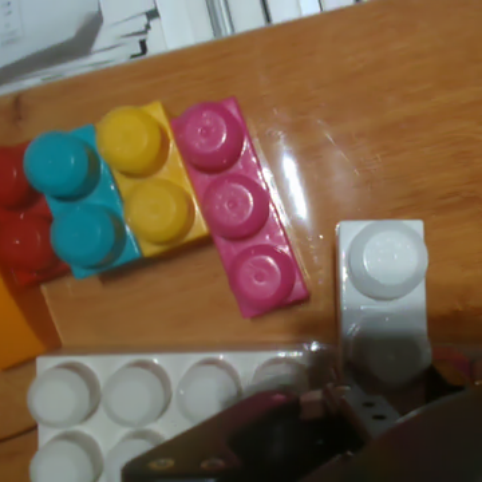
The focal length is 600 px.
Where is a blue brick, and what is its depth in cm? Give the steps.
Position in the image: (68, 173)
Edge pixels: (51, 211), (115, 187)
Size in the image = √((115 − 51)² + (211 − 187)²) = 68 px
True size ≈ 3.0 cm
Depth = focal length × true size ÷ size in the image = 600 × 3.0 ÷ 68 = 26.5 cm
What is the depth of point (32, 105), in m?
0.30
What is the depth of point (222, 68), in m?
0.30
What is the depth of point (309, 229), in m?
0.30
